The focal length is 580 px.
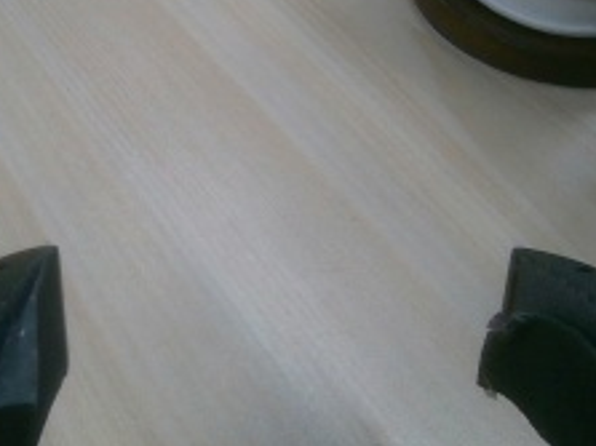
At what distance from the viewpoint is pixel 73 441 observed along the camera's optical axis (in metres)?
0.13

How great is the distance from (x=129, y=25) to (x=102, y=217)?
0.283 ft

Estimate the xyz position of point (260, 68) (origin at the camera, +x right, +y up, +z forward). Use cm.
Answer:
(-1.4, 5.4, 20.6)

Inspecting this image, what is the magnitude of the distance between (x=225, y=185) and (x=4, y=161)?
71mm

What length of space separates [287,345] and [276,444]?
0.03 metres

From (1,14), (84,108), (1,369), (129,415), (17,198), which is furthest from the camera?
(1,14)

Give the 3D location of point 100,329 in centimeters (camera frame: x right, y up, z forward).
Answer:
(-5.2, -2.8, 14.7)

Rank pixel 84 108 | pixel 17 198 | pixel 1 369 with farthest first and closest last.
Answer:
pixel 84 108
pixel 17 198
pixel 1 369

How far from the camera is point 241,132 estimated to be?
18.9 cm

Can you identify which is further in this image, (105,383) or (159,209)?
(159,209)

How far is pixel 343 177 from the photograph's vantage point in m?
0.18

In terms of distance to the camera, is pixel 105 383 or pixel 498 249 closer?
pixel 105 383

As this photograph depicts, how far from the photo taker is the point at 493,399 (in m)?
0.15

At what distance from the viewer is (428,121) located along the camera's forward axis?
0.20m

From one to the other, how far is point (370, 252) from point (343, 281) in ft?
0.04

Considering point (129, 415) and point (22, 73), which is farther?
point (22, 73)

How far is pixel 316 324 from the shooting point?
0.507ft

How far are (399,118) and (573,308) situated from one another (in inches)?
4.80

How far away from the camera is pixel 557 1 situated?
196 mm

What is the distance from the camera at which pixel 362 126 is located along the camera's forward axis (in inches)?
7.65

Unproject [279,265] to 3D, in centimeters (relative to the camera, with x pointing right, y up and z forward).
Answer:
(-0.6, -1.2, 16.3)

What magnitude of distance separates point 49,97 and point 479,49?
0.15 metres

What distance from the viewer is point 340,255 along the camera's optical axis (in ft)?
0.55
